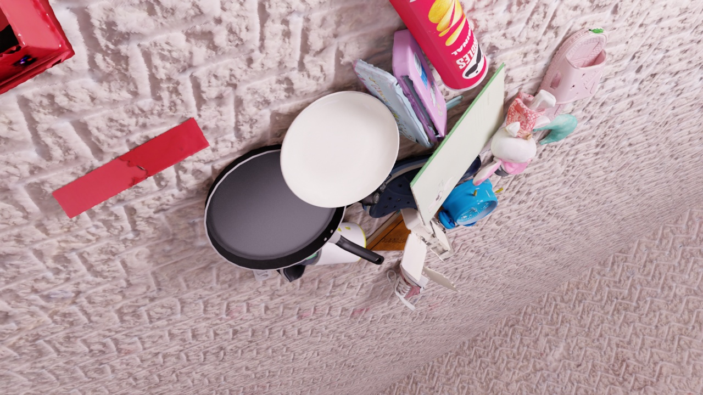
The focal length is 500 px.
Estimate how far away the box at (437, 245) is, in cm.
100.7
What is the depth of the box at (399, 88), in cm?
72.7
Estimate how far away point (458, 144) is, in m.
0.849
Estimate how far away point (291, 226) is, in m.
0.815
